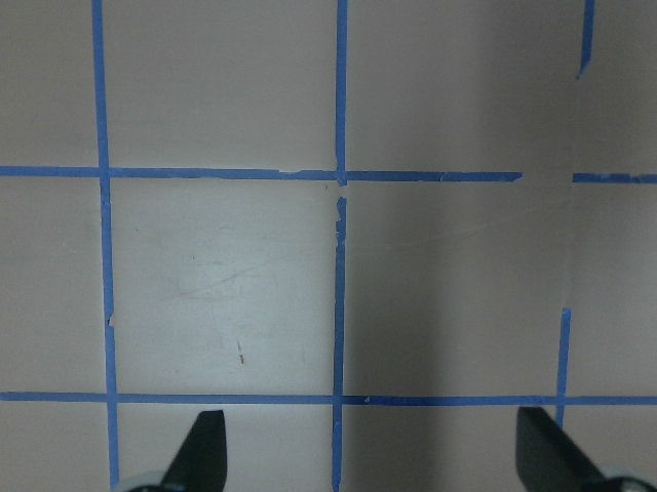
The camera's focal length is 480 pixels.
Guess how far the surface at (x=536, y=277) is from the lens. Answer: 50.6 centimetres.
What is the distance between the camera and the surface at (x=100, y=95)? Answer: 47.4 centimetres.
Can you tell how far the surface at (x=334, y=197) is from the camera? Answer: 49.3 centimetres.
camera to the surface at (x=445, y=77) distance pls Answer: 47.4 centimetres.
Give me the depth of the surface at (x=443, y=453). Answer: 53.5 centimetres.
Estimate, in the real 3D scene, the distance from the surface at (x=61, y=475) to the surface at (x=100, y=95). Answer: 42.0 centimetres.
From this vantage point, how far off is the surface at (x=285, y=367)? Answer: 52.0 centimetres.
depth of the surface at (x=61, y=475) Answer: 53.8 centimetres.
